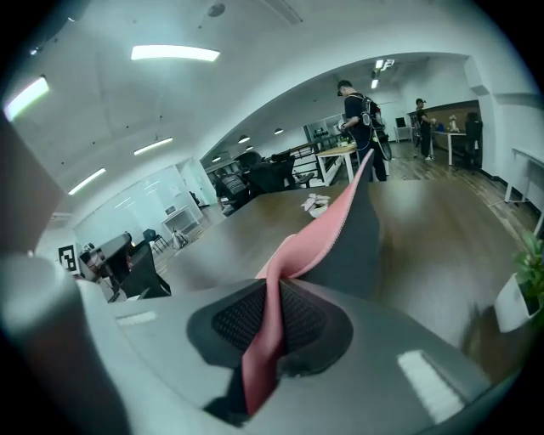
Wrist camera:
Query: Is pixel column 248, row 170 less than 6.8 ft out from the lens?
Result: Yep.
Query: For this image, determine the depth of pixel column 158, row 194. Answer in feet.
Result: ~11.3 ft.
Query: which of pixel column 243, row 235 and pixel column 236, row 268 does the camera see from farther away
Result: Pixel column 243, row 235.
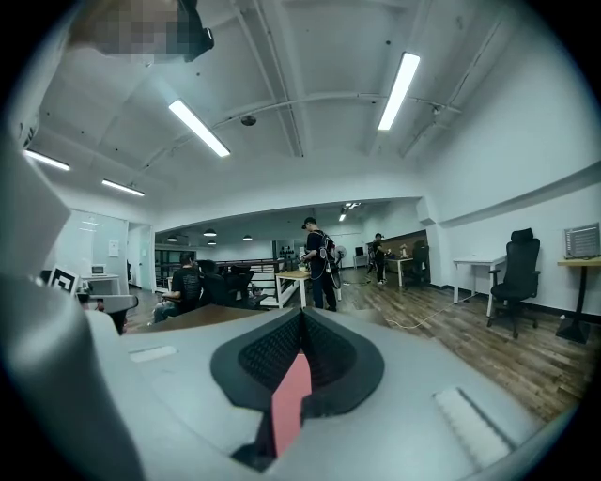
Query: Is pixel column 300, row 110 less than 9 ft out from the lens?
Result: Yep.
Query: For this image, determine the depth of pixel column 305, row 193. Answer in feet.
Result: ~9.6 ft.
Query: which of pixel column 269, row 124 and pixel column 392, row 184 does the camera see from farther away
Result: Pixel column 392, row 184.
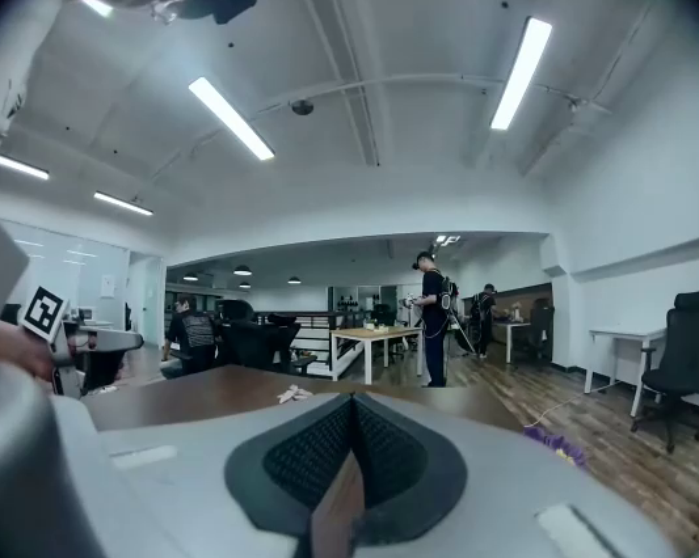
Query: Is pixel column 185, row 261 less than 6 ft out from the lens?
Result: Nope.
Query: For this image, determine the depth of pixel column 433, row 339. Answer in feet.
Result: ~6.6 ft.
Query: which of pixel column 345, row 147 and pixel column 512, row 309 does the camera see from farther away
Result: Pixel column 512, row 309.
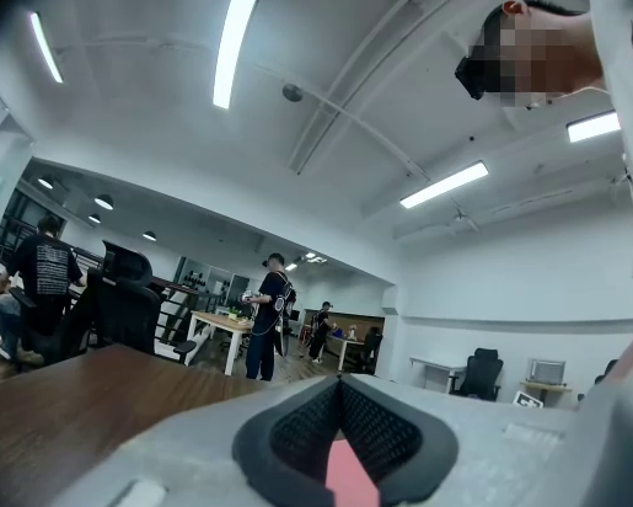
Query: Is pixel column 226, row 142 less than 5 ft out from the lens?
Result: Nope.
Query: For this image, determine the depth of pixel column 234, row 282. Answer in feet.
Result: ~14.4 ft.
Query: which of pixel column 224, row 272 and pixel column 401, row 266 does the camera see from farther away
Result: Pixel column 224, row 272.
